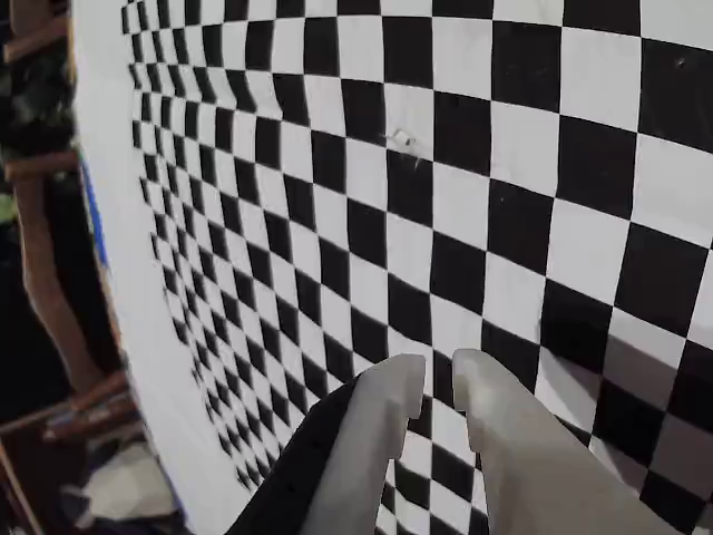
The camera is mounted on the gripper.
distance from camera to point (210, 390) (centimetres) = 39.4
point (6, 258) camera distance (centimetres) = 83.3
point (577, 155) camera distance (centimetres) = 12.8
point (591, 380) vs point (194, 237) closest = point (591, 380)
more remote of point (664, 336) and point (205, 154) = point (205, 154)
